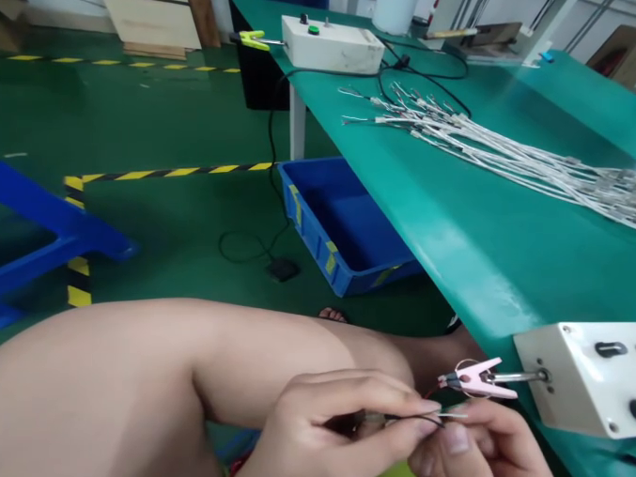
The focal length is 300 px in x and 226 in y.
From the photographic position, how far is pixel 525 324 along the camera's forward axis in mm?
239

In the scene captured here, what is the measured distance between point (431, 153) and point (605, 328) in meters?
0.349

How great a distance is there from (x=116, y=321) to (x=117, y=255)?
911 mm

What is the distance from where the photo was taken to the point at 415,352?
13.88 inches

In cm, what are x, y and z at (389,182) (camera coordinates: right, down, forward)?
(9.1, -9.4, 36.4)

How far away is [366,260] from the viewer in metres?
1.060

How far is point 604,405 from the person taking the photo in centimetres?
15.0

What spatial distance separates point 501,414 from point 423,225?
233 millimetres

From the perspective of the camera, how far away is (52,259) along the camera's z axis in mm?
944

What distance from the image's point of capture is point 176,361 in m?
0.271

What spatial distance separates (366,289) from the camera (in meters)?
0.982

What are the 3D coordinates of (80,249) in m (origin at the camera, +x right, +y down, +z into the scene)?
(-0.615, 0.038, 0.986)

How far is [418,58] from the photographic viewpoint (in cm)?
66.5

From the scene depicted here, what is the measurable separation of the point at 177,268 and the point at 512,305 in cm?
103.7

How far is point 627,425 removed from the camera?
14.2cm

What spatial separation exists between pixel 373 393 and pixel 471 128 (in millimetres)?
497

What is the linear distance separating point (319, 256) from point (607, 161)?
106.3cm

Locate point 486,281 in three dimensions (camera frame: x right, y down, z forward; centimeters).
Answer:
(17.2, 6.0, 27.4)
